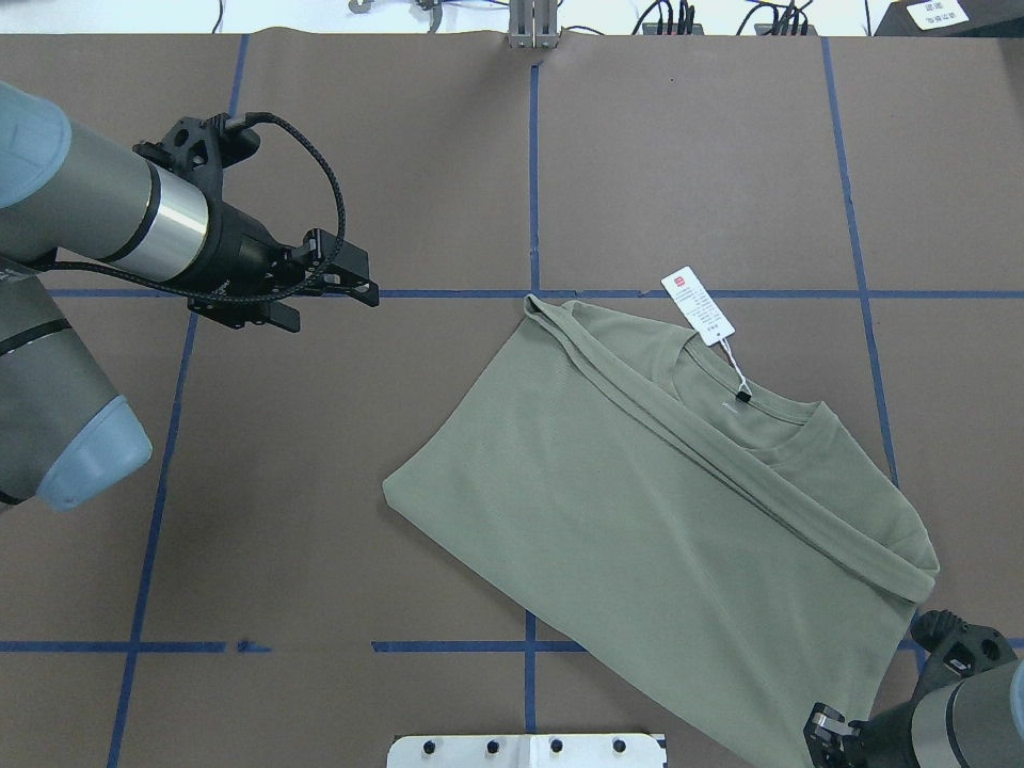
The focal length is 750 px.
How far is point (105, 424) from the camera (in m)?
0.491
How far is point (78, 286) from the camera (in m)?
0.895
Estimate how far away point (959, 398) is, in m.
0.856
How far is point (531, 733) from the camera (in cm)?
71.3
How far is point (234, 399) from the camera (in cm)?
84.9
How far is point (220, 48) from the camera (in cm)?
102.7
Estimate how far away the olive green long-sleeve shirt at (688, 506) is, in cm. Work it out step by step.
True span: about 54.4 cm
Edges: (474, 358), (901, 654)
Span in the image = sqrt((901 - 474)^2 + (654 - 358)^2) = 520 px
Depth = focal length * true span / span in the image = 750 * 54.4 / 520 = 78.5 cm
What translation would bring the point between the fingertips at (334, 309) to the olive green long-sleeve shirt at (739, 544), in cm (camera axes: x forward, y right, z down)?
10.3, 39.9, 23.8
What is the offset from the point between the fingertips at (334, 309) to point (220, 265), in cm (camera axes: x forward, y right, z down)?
-15.5, -3.6, -1.7
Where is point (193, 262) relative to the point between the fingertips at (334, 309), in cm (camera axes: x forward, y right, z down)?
-16.7, -4.9, -1.6
